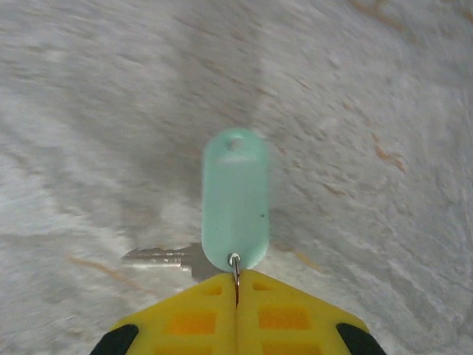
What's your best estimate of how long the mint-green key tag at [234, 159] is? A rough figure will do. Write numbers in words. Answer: four centimetres
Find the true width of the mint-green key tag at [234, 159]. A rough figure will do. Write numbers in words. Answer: two centimetres
